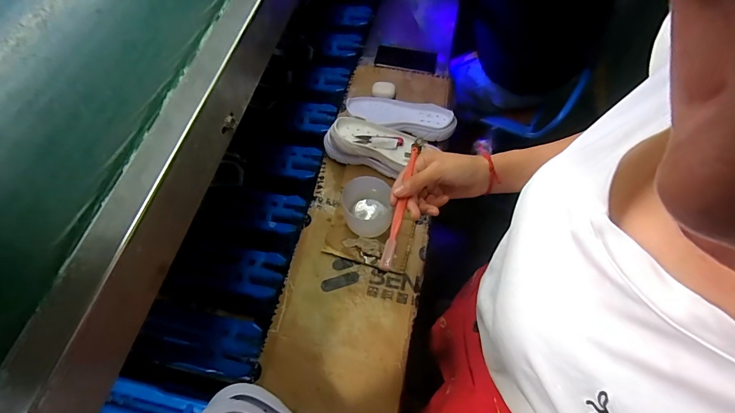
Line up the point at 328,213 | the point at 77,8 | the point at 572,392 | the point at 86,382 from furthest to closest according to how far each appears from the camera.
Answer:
the point at 328,213 > the point at 77,8 > the point at 86,382 > the point at 572,392

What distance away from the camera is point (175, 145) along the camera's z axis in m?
0.359

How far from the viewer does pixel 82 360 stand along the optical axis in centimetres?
28.7

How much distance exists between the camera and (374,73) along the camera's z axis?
0.890 meters

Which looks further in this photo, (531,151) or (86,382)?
(531,151)

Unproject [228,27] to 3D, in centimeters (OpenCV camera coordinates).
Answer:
(-17.0, -22.0, 43.8)

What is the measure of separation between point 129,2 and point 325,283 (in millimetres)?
513

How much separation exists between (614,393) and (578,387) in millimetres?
22

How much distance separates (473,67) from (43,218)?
3.524 feet

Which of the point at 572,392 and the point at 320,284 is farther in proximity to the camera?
the point at 320,284

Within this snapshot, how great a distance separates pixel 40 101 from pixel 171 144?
0.184m

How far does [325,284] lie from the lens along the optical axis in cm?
66.5

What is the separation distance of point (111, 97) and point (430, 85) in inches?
26.58

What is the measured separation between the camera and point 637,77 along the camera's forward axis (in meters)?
0.976

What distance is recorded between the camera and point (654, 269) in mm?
183

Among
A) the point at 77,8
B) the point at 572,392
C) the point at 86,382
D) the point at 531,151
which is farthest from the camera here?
the point at 77,8

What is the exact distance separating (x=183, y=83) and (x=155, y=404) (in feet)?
1.820

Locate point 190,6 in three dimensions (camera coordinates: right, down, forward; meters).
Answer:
(-0.233, -0.263, 0.468)

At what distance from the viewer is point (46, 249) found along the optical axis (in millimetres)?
312

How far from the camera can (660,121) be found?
22.5cm

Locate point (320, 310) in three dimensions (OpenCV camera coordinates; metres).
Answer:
(-0.085, 0.187, 0.643)

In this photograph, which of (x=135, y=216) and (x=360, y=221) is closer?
(x=135, y=216)

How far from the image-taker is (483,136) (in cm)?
114.6
